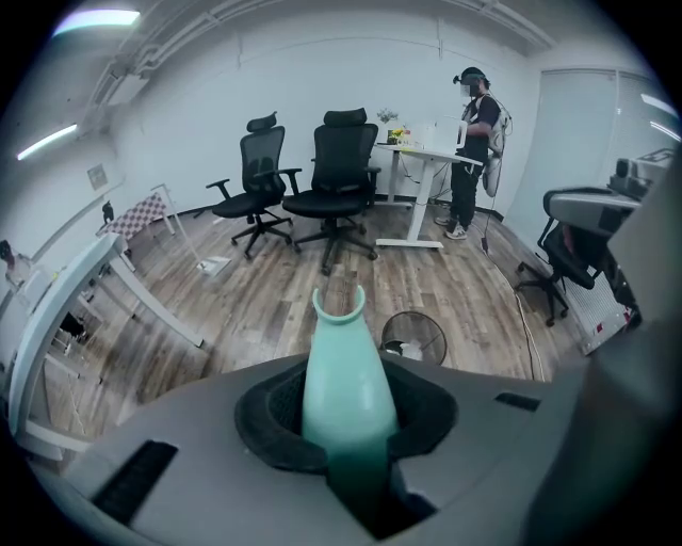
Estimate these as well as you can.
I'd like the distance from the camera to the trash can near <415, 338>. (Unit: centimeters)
69.9
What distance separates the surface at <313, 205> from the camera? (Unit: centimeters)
88.2
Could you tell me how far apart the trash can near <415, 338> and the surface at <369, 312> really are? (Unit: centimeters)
28.2
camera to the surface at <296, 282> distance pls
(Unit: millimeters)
1074
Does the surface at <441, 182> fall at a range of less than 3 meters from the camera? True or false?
true
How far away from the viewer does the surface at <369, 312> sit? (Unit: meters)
0.881
